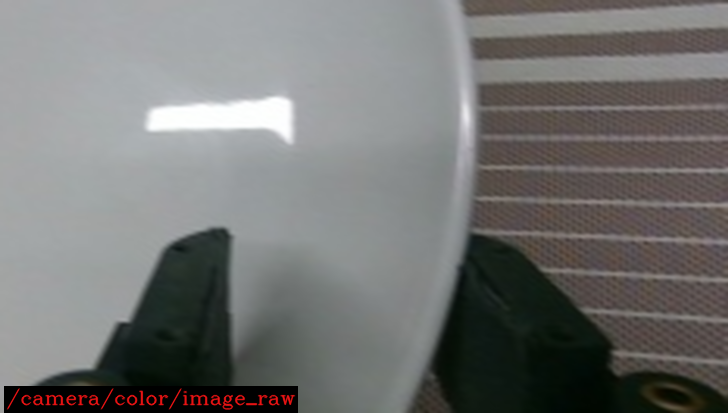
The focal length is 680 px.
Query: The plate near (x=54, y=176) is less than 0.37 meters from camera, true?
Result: yes
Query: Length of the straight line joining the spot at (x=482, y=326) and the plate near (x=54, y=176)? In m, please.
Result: 0.111
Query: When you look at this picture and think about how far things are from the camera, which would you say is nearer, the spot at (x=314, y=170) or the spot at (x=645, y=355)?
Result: spot at (x=314, y=170)
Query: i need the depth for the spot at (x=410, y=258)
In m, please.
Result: 0.094
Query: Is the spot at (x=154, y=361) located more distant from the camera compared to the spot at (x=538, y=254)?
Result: no
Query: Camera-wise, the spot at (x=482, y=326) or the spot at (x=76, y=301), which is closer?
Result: spot at (x=482, y=326)
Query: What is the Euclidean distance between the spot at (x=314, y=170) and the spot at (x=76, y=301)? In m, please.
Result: 0.058
